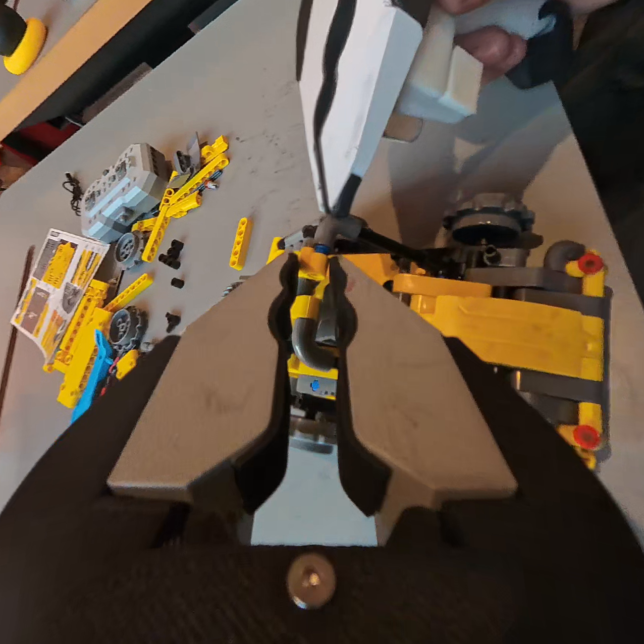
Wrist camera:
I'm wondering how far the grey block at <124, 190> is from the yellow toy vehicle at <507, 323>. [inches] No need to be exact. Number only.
14
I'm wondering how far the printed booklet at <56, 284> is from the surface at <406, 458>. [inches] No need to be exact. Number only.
20
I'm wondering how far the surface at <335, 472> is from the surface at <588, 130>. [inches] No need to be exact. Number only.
18
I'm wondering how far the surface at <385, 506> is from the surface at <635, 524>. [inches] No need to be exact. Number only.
6
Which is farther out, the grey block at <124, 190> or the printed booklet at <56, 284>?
printed booklet
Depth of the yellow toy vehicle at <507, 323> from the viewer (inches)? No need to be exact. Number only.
6
